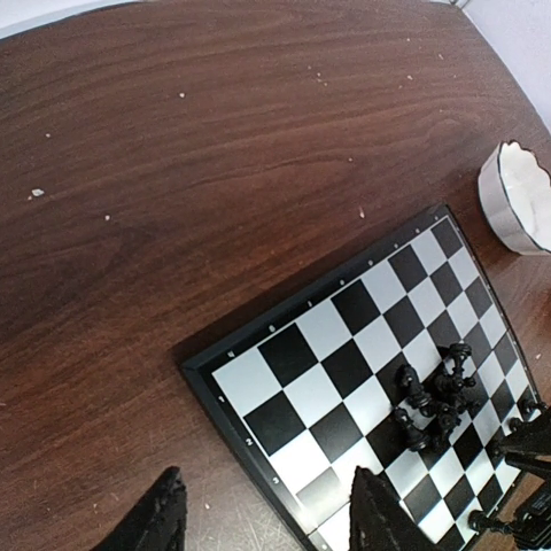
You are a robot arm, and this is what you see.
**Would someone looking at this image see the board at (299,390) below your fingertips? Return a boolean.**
False.

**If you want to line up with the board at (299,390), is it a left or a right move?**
That's right.

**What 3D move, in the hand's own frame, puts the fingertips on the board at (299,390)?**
It's 1.9 centimetres right, 7.4 centimetres down and 13.0 centimetres forward.

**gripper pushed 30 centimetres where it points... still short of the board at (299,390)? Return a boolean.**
false

